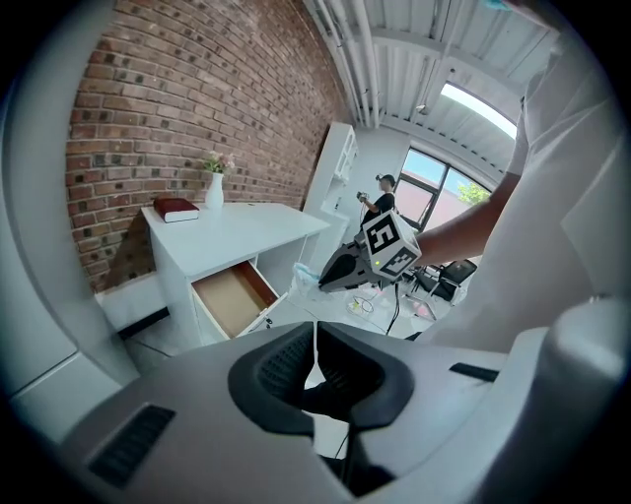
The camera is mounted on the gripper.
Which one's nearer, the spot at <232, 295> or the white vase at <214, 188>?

The spot at <232, 295>

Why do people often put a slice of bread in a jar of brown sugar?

The bread's moisture helps keep the sugar soft.

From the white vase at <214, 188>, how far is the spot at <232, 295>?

Roughly 25 in

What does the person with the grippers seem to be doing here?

They seem to be using hand-held grippers to move a pale, crumpled item near an open drawer.

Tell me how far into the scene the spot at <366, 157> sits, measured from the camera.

Roughly 122 in

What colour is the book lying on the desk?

Dark red

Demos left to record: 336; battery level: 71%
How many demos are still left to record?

There are 336 demos left to record.

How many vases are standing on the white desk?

Just one

